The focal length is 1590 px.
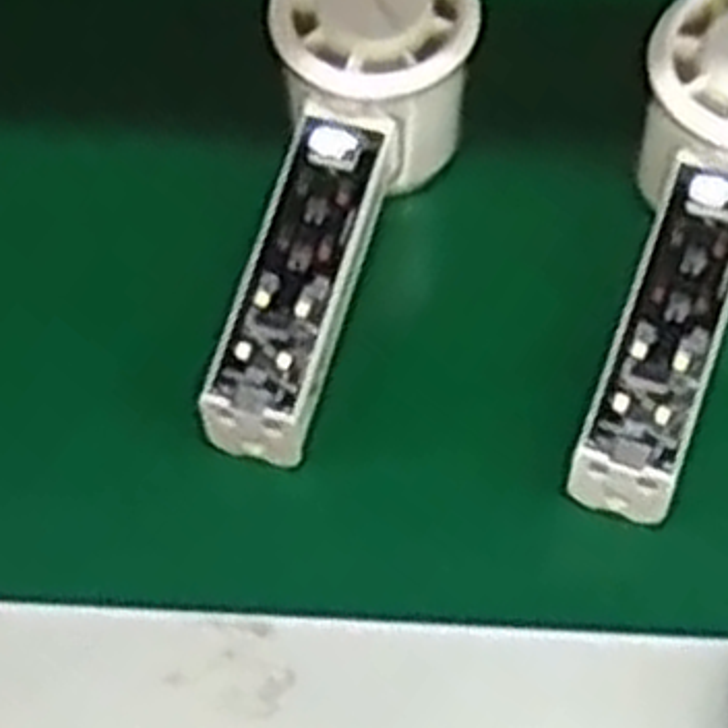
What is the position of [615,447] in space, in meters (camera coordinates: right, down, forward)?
(0.064, 0.021, 0.406)

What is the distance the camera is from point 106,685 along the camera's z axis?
39.5 centimetres

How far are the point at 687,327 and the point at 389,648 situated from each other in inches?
4.54

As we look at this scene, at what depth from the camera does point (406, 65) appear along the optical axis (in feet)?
1.468

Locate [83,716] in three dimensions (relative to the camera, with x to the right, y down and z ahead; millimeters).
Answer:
(-70, 88, 391)

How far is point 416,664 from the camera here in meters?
0.402

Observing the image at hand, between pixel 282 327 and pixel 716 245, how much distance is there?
119 millimetres

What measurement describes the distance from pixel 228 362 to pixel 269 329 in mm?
15

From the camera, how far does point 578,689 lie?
398 mm

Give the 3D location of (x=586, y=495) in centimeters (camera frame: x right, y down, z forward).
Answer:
(5.9, 3.5, 42.1)

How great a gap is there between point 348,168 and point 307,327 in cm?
5.2

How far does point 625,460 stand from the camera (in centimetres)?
40.5

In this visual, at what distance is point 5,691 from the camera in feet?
1.289

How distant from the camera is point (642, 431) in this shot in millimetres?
408

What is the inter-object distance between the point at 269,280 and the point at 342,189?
1.37 inches

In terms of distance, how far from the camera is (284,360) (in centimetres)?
41.8

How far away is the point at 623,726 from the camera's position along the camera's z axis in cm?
39.4
